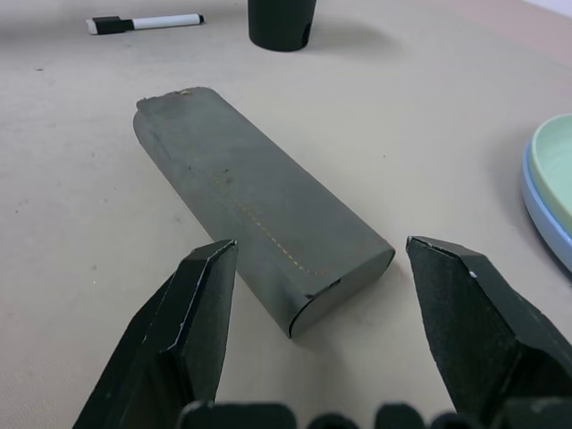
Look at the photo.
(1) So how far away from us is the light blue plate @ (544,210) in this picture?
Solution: Roughly 17.4 centimeters.
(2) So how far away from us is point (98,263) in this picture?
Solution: Roughly 15.4 centimeters.
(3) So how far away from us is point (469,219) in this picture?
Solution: Roughly 19.7 centimeters.
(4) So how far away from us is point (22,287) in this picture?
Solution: Roughly 14.2 centimeters.
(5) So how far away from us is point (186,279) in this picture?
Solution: Roughly 7.5 centimeters.
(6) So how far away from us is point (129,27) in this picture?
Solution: Roughly 32.0 centimeters.
